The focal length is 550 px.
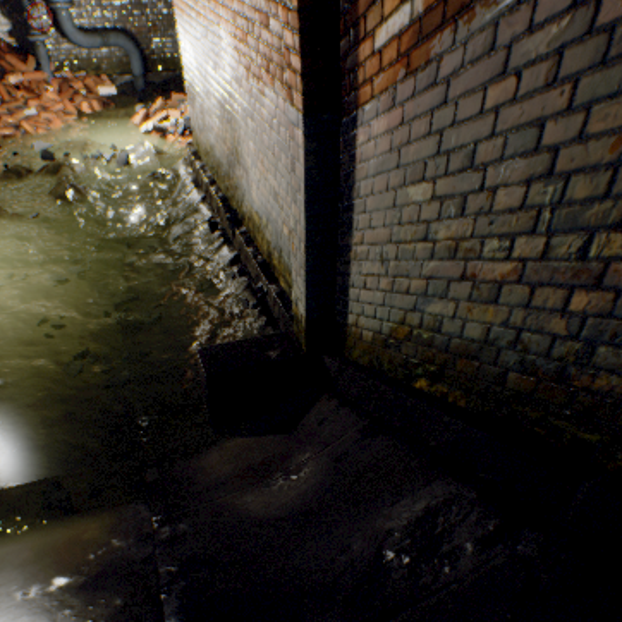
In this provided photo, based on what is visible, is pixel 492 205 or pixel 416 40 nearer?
pixel 492 205

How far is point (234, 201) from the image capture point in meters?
6.34

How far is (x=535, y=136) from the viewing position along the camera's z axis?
1828mm

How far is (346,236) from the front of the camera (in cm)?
343

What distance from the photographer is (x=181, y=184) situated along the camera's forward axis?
7.90 m

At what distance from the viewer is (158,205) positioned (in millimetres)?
7717

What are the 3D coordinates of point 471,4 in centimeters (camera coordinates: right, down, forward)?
(53, -99, 202)

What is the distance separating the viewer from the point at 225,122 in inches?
235

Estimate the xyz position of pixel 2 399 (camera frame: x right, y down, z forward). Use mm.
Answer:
(-2725, 802, 4779)

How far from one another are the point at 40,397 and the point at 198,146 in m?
4.34

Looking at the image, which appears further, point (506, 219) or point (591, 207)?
point (506, 219)

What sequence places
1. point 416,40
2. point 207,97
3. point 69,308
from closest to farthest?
point 416,40 < point 69,308 < point 207,97

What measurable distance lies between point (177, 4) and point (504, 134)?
633cm

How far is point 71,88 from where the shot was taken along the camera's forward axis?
10.7m

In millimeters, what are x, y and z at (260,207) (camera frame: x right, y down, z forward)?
(-468, -906, 5282)

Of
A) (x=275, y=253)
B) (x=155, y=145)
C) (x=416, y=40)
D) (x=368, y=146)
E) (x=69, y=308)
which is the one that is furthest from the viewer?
(x=155, y=145)

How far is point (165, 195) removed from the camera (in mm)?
7856

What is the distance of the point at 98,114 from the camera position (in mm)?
10176

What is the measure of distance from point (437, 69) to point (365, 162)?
0.78 metres

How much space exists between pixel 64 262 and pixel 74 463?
344cm

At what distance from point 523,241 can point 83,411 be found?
3989 millimetres

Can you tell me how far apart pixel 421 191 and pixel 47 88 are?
9.93 m

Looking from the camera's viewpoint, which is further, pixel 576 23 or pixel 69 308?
pixel 69 308
